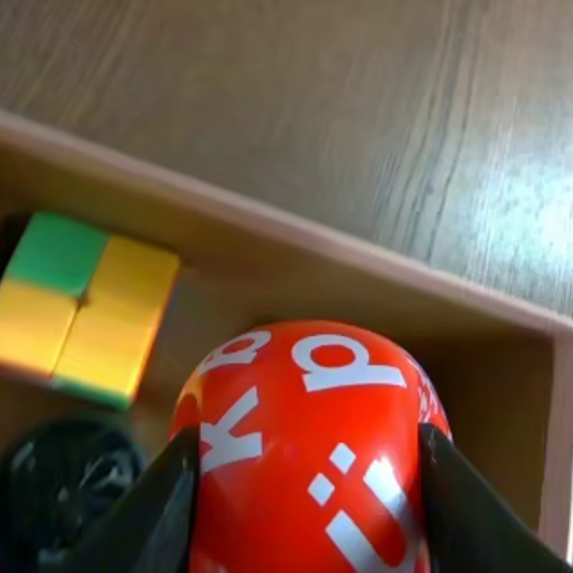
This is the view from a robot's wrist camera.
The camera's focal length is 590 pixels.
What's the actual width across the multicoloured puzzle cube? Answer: 50 mm
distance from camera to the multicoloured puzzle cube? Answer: 186 mm
